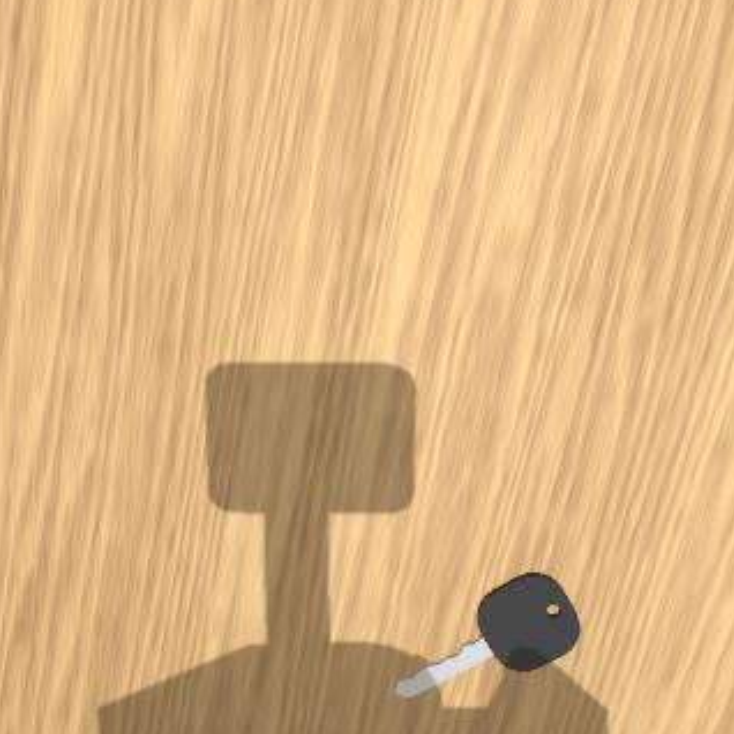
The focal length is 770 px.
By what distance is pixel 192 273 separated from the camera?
209 millimetres

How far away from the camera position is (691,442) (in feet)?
0.647

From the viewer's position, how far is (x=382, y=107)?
19.9cm

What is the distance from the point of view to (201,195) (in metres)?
0.207

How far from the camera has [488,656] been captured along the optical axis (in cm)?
20.7

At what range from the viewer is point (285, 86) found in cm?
20.2

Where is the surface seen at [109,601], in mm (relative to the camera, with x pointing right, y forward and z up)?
(-74, 221, -68)

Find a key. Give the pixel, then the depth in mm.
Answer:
(508, 633), 205 mm

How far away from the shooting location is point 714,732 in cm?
20.4

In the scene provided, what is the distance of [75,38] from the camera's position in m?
0.207
